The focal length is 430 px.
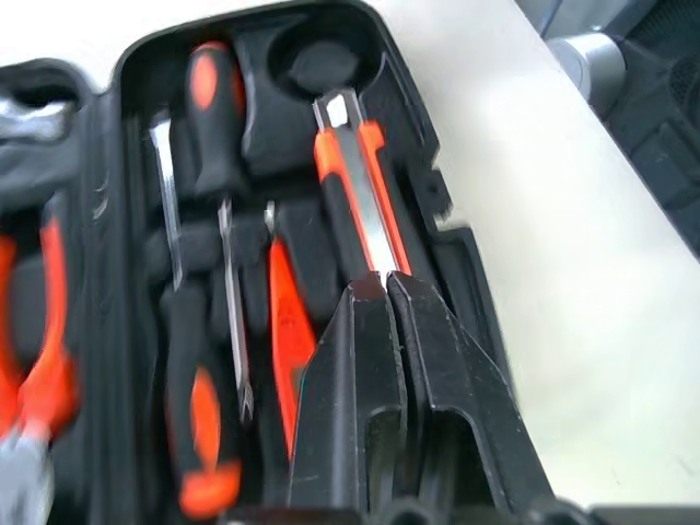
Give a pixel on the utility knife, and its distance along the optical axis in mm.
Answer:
(356, 187), 174 mm

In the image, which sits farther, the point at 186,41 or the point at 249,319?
the point at 186,41

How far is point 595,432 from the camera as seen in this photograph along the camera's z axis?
0.172 meters

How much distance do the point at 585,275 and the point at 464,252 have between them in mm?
66

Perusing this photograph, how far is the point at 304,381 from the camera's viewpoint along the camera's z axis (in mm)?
63

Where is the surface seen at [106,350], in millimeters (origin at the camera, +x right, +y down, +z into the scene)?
(-92, 32, 162)

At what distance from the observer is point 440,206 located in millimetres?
176

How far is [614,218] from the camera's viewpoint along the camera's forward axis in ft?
0.662

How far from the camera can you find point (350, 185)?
175 millimetres

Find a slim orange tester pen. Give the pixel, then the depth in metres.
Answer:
[287, 328], 0.169 metres

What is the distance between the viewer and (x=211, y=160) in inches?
7.53

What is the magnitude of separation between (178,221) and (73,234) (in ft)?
0.142

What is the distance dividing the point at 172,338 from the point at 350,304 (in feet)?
0.393

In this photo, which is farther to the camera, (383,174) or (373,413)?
(383,174)

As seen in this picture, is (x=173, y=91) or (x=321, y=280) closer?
(x=321, y=280)

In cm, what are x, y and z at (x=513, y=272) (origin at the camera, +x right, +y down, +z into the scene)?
(7.4, 0.3, 19.6)

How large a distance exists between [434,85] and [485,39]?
4.4 cm

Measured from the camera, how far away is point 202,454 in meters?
0.152

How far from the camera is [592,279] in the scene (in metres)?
0.193
